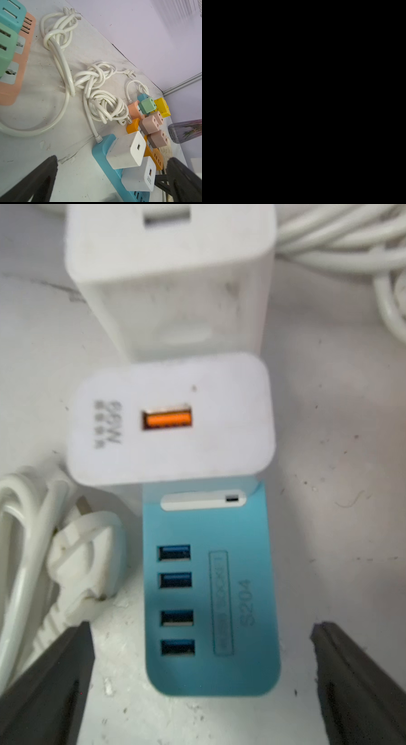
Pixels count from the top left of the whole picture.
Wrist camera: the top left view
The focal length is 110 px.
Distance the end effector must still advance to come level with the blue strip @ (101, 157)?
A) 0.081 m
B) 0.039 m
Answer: A
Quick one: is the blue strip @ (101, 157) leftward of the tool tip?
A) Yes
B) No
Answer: A
